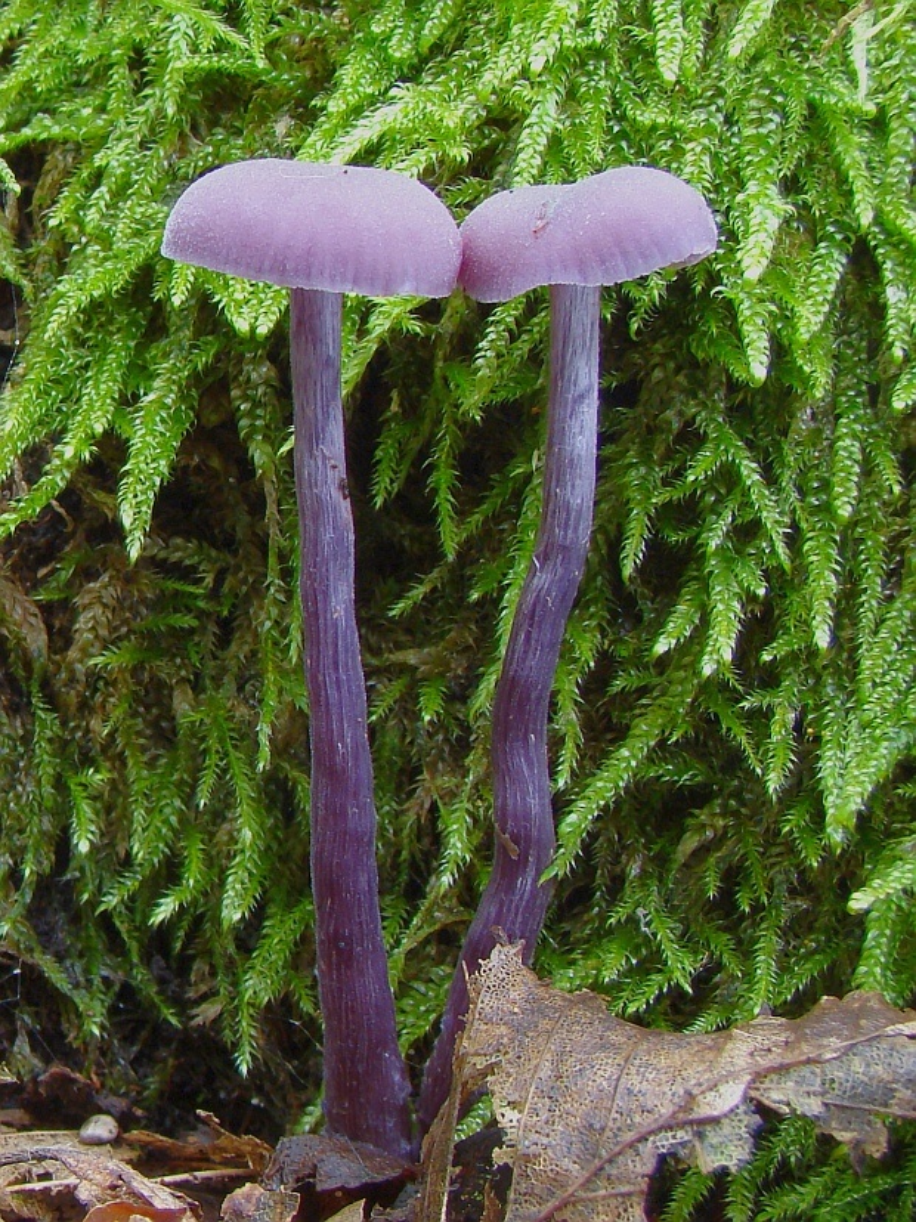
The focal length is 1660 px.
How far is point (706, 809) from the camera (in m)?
0.191
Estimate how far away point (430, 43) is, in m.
0.189
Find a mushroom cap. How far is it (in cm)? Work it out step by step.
Position in the image: (316, 228)
Opposite edges: (172, 213), (458, 246)
Apparent size = √((458 − 172)² + (246 − 213)²) = 288 px
Physical size ≈ 2.6 cm
Distance = focal length × physical size ÷ apparent size = 1660 × 2.6 ÷ 288 = 15.0 cm
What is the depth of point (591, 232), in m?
0.154
